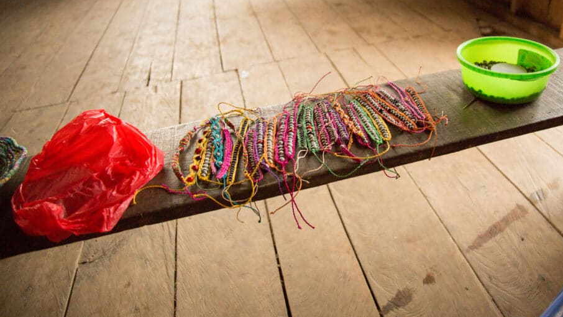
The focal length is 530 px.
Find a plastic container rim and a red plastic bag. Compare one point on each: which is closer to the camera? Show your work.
Plastic container rim: at (508, 75), depth ≈ 103.9 cm
Red plastic bag: at (85, 177), depth ≈ 93.3 cm
Compare the depths: 93.3 < 103.9
Closer: red plastic bag
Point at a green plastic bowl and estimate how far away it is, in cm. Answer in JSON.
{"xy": [503, 80], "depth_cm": 105.6}
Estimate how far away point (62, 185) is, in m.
0.93
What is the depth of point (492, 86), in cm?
108.2
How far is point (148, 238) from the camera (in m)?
1.30
